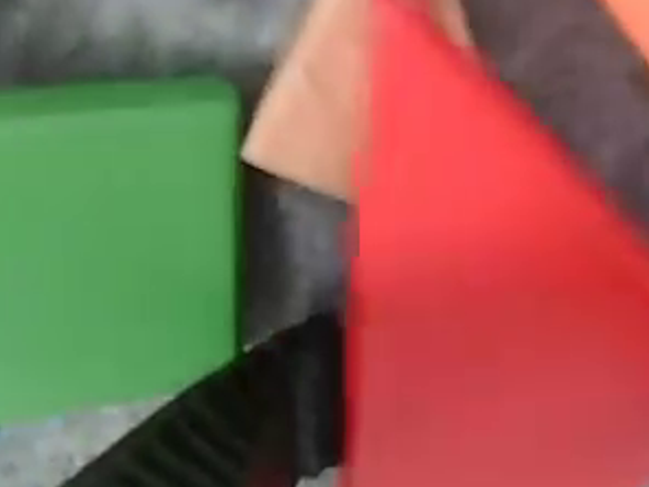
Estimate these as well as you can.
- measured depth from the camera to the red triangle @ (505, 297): 4 inches.
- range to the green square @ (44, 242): 4 inches.
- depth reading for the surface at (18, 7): 4 inches.
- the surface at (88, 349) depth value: 4 inches.
